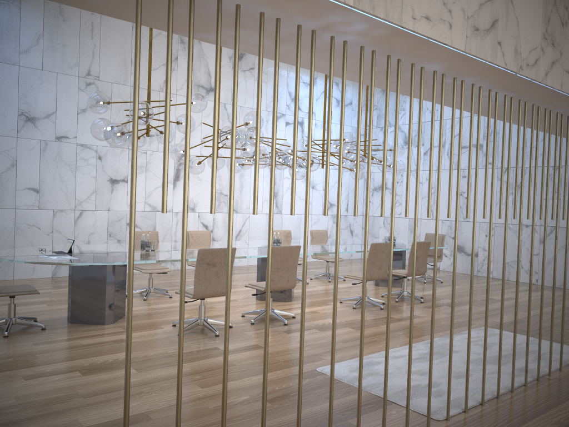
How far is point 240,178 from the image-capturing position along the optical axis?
11.6m

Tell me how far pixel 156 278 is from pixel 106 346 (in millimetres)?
4441

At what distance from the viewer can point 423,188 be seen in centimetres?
1272

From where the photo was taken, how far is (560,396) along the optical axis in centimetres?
413

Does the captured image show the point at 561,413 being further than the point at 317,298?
No

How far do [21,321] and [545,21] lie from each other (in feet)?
19.3

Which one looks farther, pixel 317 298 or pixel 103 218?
pixel 103 218

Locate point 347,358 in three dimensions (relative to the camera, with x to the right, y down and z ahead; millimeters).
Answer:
(624, 1450, 4917)

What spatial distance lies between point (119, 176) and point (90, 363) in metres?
5.89

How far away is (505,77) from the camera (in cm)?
357

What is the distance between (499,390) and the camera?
4.01 metres

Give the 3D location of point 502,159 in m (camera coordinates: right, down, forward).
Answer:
(1.73, -0.43, 3.91)

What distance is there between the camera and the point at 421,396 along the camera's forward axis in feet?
13.0

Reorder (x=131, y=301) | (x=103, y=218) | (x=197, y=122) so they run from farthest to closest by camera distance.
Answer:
1. (x=197, y=122)
2. (x=103, y=218)
3. (x=131, y=301)

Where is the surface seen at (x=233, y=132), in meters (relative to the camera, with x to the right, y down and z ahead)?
(-0.24, -0.38, 2.32)

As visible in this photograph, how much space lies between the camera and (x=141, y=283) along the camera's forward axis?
883cm

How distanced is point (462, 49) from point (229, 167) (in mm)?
5114

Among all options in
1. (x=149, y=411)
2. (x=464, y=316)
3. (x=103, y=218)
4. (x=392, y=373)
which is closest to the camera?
(x=149, y=411)

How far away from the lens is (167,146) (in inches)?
83.1

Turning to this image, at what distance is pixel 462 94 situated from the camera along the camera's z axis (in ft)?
11.5

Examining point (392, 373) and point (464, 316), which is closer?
point (392, 373)

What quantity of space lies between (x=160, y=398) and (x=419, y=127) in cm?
275

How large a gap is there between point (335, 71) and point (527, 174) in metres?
8.58
